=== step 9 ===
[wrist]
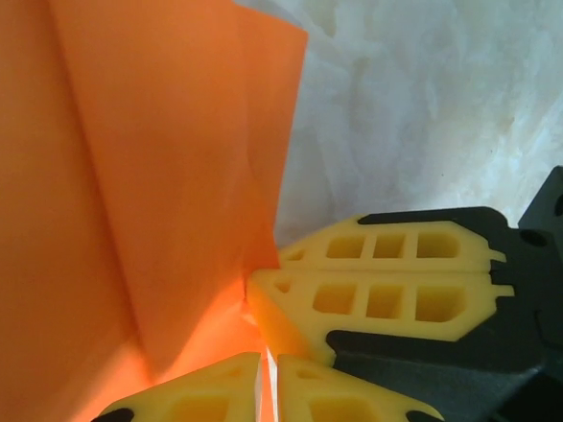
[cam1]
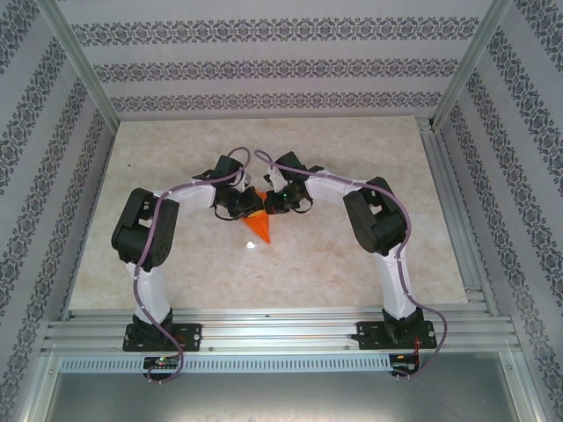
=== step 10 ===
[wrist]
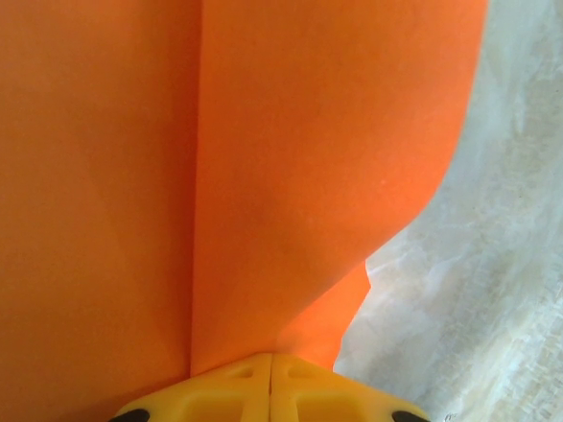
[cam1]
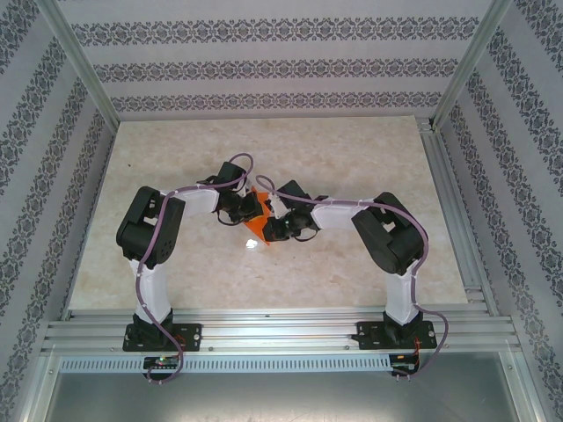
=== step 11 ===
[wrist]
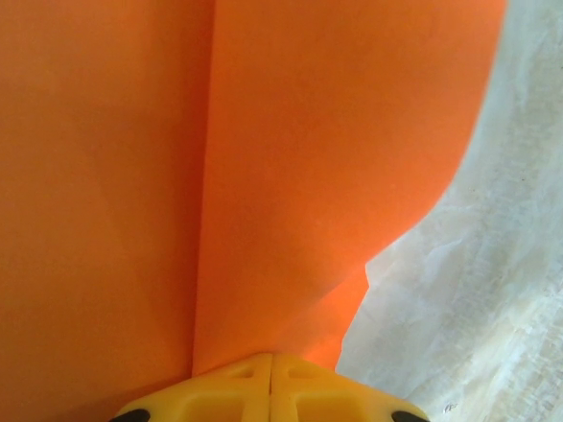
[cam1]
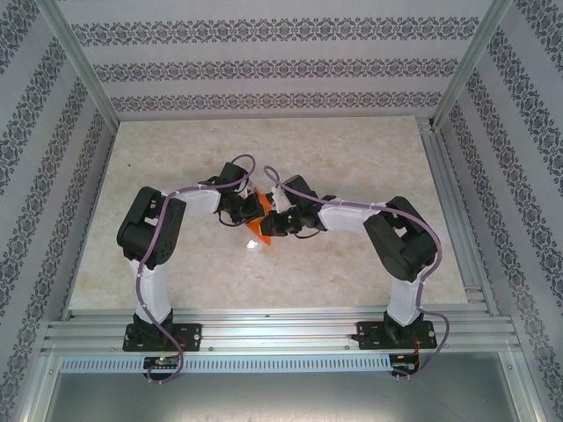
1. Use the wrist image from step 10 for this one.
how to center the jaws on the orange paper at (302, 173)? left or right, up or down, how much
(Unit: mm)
Right 7 mm, then up 48 mm
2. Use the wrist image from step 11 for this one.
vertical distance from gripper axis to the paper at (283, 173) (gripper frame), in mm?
Up 50 mm
